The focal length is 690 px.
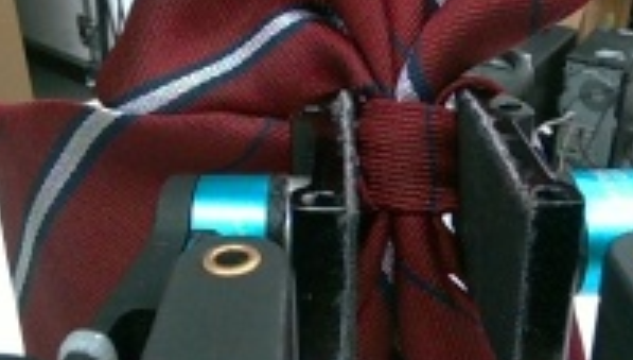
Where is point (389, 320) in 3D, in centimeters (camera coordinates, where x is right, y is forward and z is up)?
(1.2, 11.8, -2.3)

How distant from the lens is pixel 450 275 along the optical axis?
0.110 metres

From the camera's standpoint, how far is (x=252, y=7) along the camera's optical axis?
131mm

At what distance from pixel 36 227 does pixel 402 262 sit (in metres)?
0.078

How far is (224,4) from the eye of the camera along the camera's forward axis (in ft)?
0.431

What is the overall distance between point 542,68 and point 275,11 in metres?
1.562

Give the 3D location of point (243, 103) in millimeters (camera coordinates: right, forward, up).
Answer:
(-13, 128, 14)

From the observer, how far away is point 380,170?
11.0cm

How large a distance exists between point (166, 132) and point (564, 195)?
7.4cm

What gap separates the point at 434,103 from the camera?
12.3cm

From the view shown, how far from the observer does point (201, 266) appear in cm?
7.0

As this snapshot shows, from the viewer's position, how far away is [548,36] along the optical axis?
1.713 metres

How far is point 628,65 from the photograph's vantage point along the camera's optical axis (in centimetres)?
160.5

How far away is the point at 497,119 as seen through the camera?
3.76 inches

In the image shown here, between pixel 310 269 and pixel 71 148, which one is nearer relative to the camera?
pixel 310 269

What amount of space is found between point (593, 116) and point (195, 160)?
66.22 inches

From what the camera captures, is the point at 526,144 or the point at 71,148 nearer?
the point at 526,144

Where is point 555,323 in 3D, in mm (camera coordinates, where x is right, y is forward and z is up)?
(28, 82, -17)

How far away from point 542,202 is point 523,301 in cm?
1.2

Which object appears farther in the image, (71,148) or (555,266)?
(71,148)

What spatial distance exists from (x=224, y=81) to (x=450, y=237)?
0.050 m
